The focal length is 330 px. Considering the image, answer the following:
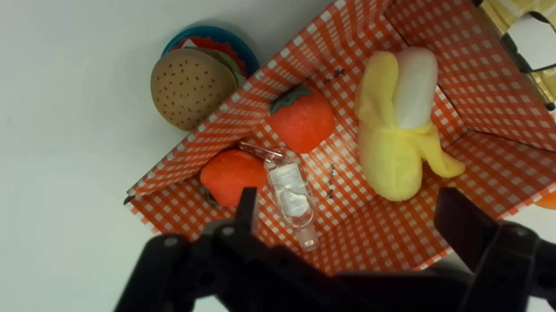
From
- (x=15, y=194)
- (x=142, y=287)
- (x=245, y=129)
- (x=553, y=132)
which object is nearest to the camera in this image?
(x=142, y=287)

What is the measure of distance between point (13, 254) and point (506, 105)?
20.72 inches

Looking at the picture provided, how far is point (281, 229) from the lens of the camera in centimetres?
33.9

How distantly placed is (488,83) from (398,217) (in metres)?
0.122

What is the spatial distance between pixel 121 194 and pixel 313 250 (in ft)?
0.699

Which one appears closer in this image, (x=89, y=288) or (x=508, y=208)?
(x=508, y=208)

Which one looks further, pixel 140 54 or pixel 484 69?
pixel 140 54

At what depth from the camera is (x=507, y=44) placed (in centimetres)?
18.7

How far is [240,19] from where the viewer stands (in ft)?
0.957

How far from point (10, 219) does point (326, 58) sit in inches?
15.61

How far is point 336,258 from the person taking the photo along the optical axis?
0.975ft

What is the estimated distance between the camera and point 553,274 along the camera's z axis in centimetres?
11.0

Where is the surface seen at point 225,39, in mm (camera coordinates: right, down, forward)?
(-44, -99, 280)

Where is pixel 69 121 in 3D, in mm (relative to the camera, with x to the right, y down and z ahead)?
(-212, -35, 338)

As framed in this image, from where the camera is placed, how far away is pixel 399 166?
0.249m

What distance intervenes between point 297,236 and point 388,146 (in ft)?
0.431

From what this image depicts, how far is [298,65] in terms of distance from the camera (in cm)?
23.4

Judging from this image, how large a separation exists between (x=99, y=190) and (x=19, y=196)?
0.097 metres

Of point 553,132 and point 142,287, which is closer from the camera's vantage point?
point 142,287

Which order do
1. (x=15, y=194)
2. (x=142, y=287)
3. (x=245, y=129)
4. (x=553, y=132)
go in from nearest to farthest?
(x=142, y=287), (x=553, y=132), (x=245, y=129), (x=15, y=194)

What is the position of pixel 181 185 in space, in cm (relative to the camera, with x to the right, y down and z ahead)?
(-8.4, 2.6, 28.9)

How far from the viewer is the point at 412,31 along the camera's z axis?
25.2cm

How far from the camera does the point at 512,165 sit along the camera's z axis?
0.232 metres
